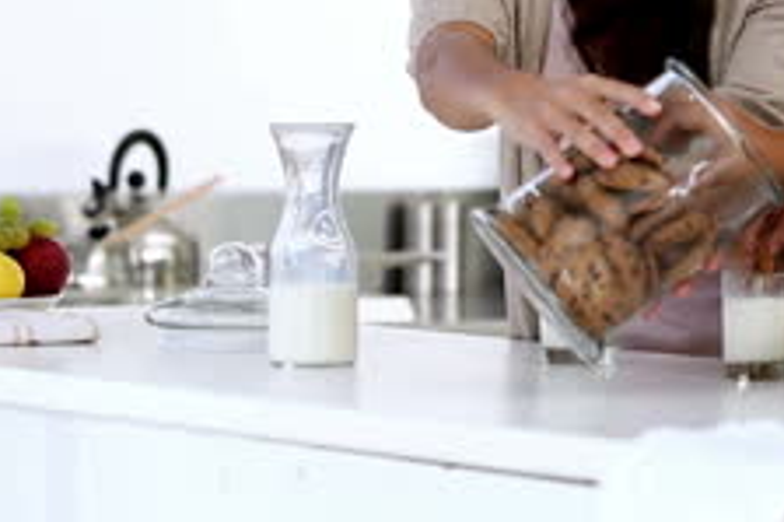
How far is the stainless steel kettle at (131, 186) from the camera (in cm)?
506.2
